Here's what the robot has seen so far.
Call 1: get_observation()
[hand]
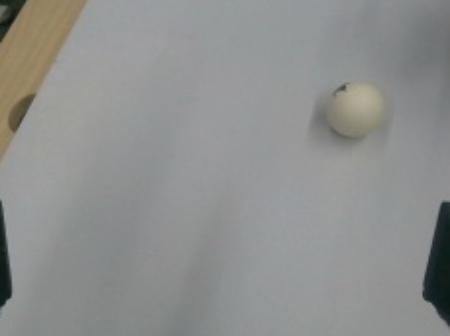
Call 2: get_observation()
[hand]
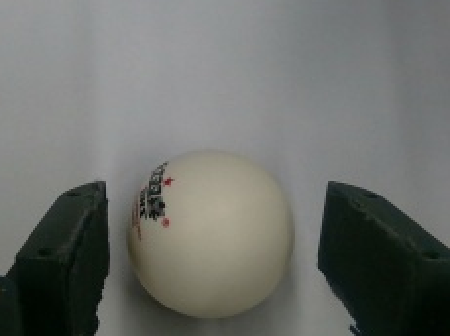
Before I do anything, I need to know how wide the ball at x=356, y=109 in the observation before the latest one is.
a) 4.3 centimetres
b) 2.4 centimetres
a
